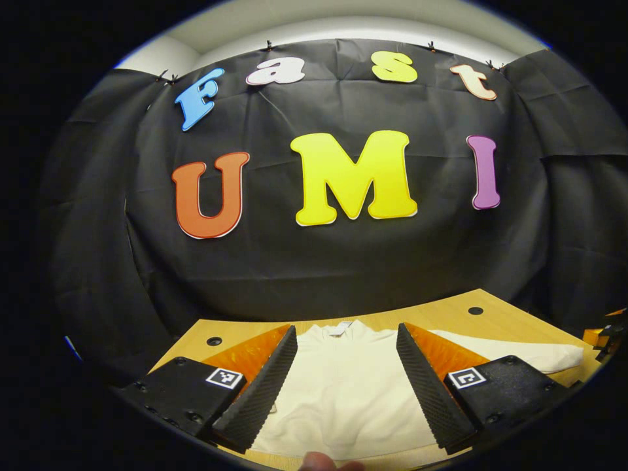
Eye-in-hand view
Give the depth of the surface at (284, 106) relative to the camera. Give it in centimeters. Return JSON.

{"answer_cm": 56}

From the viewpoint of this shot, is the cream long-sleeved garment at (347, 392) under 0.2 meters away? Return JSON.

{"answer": false}

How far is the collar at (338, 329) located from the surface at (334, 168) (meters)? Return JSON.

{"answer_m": 0.52}

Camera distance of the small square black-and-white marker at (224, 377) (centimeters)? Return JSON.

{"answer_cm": 6}

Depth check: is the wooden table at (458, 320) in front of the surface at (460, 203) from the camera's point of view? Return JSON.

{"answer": true}

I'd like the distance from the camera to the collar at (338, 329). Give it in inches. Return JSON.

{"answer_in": 21}

